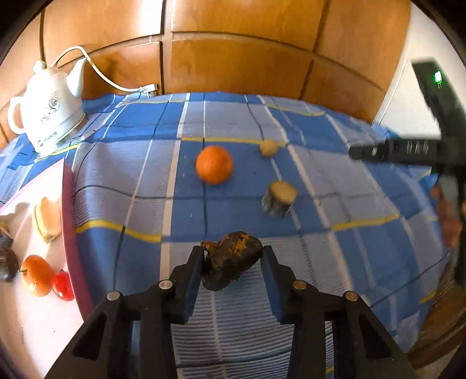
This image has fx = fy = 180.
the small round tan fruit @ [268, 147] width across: 0.027 metres.
